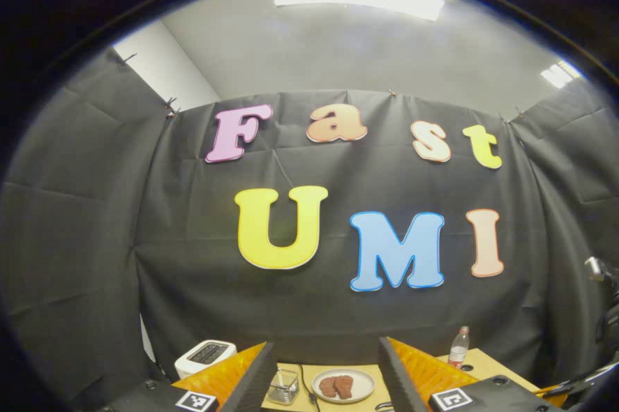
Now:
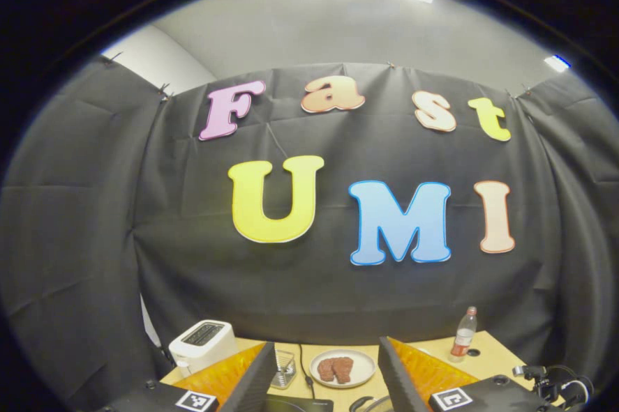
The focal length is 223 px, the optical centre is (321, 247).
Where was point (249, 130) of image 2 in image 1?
[255, 156]
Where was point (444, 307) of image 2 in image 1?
[437, 328]
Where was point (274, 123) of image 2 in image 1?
[280, 151]
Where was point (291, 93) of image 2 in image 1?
[297, 120]
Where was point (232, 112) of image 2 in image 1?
[239, 136]
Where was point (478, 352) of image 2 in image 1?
[471, 367]
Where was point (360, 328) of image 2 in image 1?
[359, 349]
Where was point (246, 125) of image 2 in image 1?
[253, 150]
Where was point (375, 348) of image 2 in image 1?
[372, 367]
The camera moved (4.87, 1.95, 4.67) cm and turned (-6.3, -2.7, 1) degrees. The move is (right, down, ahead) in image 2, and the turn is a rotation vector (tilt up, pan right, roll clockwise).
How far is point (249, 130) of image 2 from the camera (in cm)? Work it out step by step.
Same point in image 1: (255, 156)
Lens distortion: too large to triangulate
Depth ≈ 76.6 cm
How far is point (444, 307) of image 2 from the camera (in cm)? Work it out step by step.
Same point in image 1: (437, 328)
Lens distortion: too large to triangulate
Depth ≈ 76.7 cm
